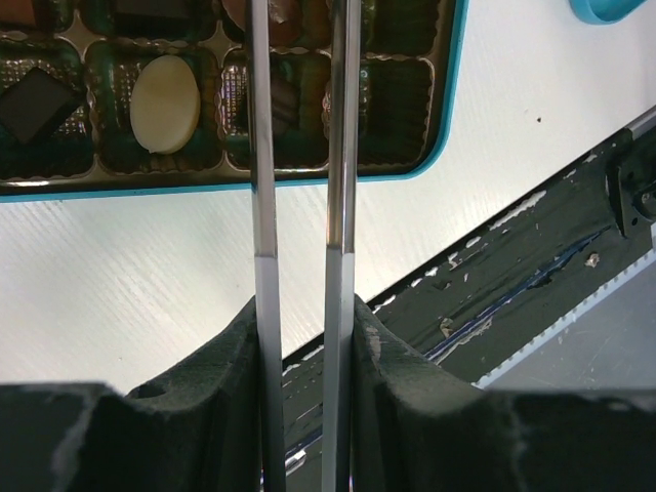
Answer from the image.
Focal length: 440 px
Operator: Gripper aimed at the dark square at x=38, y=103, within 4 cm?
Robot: Nope.
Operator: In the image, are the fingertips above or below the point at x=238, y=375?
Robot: Above.
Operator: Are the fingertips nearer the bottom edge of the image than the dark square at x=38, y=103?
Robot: Yep.
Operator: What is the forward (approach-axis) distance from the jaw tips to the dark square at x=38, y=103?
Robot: 50 mm.
